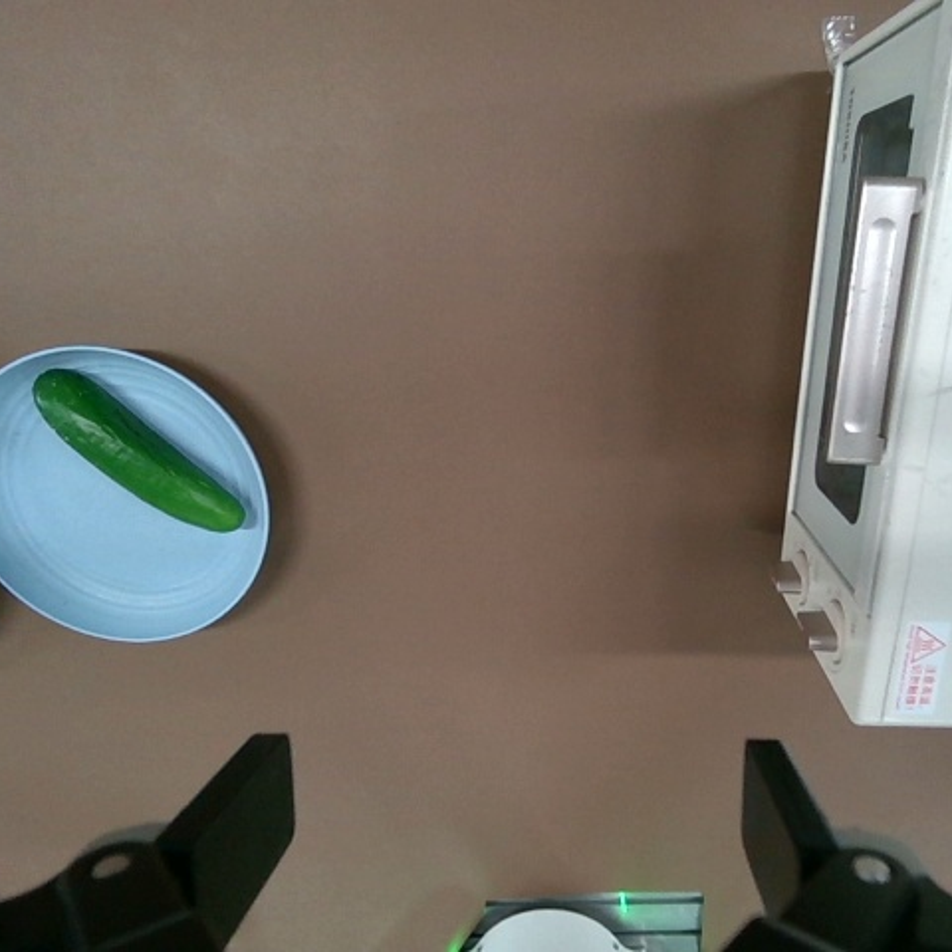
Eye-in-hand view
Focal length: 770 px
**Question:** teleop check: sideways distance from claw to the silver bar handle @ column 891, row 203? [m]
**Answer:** Right 0.148 meters.

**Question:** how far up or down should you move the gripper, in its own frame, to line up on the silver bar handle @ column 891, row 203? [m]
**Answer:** Up 0.151 meters.

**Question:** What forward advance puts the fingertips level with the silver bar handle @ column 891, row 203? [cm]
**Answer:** About 20.6 centimeters.

